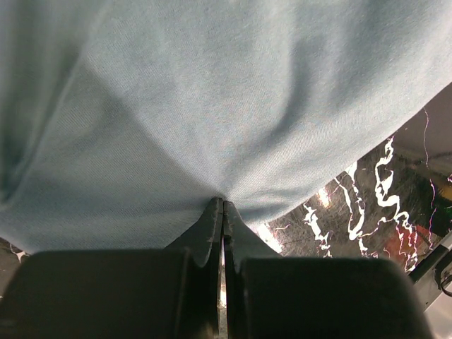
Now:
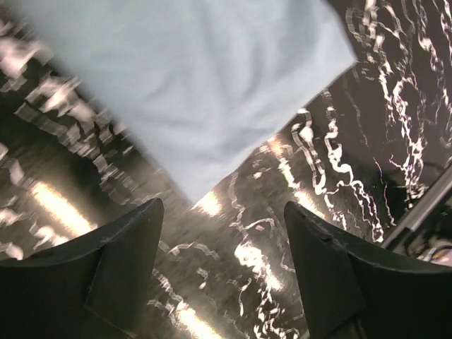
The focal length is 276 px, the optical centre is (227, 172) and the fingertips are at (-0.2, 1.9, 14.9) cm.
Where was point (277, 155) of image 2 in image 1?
[306, 203]
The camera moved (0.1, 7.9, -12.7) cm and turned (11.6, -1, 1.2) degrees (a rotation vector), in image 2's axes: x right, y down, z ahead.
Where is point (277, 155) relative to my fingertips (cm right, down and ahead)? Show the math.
In image 1: (306, 203)
Lens distortion: small
Corrected for the turn = (306, 203) rotated by (-11.6, 1, -1.2) degrees = (316, 260)
Disparity in y = 260 - 155 = 105 px
Pixels from centre = 260 - 172 = 88 px
Depth = (focal length · move down - pixels from centre · move ahead) / disparity = (276 · 7.9 - 88 · (-12.7)) / 105 = (2180.4 - (-1117.6)) / 105 = 3298 / 105 = 31.4 cm
Right of the camera = (x - centre x) · depth / focal length = (277 - 227) · 31.4 / 276 = 5.7 cm
Down from the camera = (y - centre y) · depth / focal length = (155 - 172) · 31.4 / 276 = -1.9 cm
From the fingertips = (right, down, depth) - fingertips = (5.7, -1.9, 31.4) - (-0.2, 1.9, 14.9) = (5.9, -3.8, 16.5) cm
Between the fingers? no
